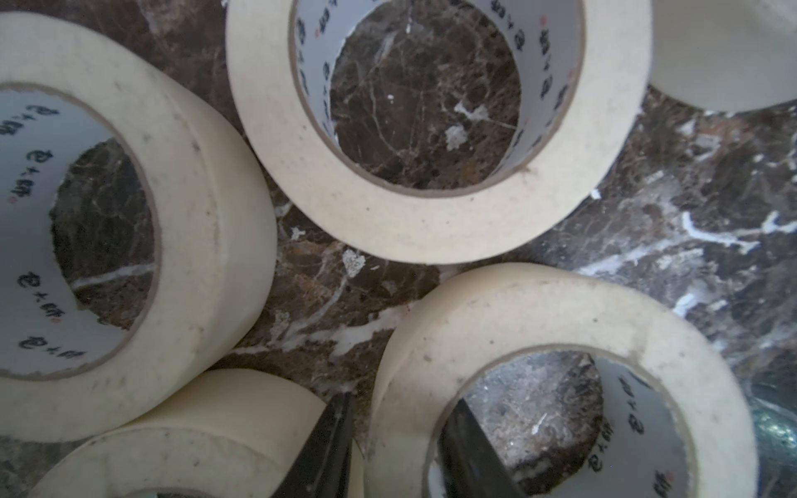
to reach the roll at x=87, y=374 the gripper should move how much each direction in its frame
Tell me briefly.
9.2 cm to the left, 1.9 cm up and 0.4 cm back in the hand's frame.
